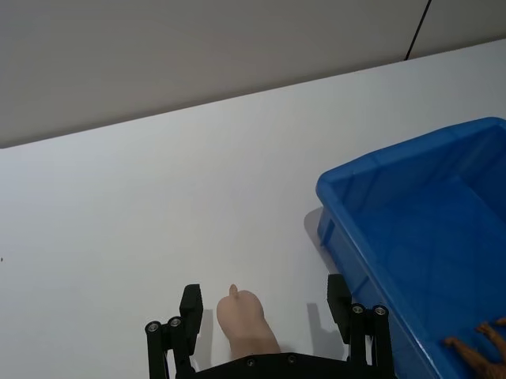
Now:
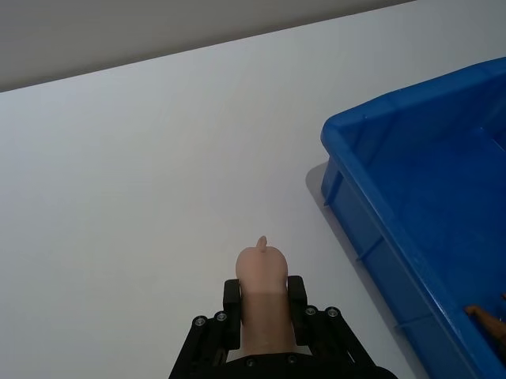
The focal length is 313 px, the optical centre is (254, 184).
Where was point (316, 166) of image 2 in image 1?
[314, 209]
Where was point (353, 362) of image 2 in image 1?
on the gripper
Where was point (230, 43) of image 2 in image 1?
[237, 98]
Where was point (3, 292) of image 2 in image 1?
[36, 323]
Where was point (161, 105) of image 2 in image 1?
[176, 154]
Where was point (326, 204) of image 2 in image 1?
[321, 244]
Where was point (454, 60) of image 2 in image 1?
[433, 114]
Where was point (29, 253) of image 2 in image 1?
[59, 287]
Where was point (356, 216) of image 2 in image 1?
[347, 257]
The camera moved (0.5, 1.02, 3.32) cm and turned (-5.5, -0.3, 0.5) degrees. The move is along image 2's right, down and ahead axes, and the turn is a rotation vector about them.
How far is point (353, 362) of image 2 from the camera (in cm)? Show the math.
Match in image 1: it moves with the camera, so can't triangulate
Depth by eye: about 13.0 cm
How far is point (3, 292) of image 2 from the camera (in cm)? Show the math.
Match in image 1: (36, 323)
Lens distortion: small
Without the rotation = (36, 323) rotated by (5.5, 0.3, -0.5) degrees = (47, 290)
Shift in x = 47 - 3 = 44 px
Pixels from centre = 47 - 254 = -207 px
Depth = (focal length * move right - pixels from centre * move ahead) / shift = (313 * 0.5 - (-207) * 3.32) / 44 = (156.5 - (-687.24)) / 44 = 843.74 / 44 = 19.2 cm
